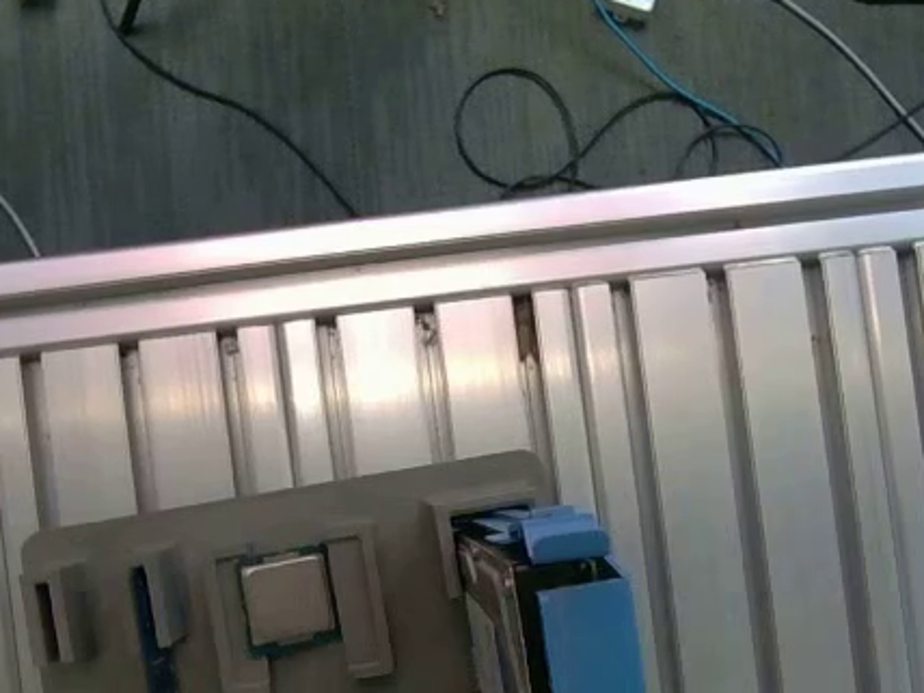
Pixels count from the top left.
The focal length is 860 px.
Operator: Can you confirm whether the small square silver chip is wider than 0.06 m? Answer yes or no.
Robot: No
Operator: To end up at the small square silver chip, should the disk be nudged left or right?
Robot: left
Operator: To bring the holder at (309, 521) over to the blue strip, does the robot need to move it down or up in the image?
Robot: down
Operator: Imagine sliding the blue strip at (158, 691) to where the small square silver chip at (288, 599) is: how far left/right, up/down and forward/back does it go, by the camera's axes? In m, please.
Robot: 0.046 right, 0.032 up and 0.013 forward
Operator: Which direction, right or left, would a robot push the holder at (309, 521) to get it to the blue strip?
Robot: left
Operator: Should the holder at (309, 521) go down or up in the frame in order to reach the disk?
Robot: down
